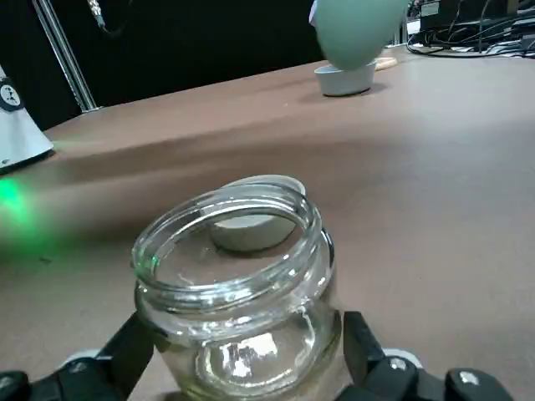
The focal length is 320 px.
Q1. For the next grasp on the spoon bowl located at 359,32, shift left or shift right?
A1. Right

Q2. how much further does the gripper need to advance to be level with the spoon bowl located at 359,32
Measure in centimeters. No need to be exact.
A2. 25 centimeters

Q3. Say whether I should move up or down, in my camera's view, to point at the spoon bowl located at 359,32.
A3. Up

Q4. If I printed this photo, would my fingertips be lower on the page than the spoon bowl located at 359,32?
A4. Yes

